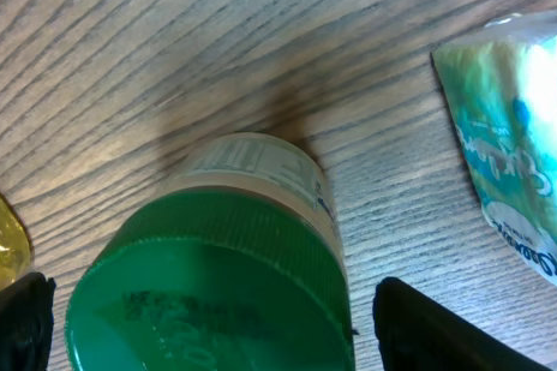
<question>If the arm swaps the places of the green-lidded jar at pixel (x=209, y=293) and the teal packet at pixel (x=523, y=71), which way does the teal packet at pixel (x=523, y=71) travel in the image, right or left?
[a] left [b] right</question>
<answer>a</answer>
<question>For someone standing in front of the camera and facing it, is the teal packet at pixel (x=523, y=71) to their right or left?
[a] left [b] right</question>
<answer>a</answer>
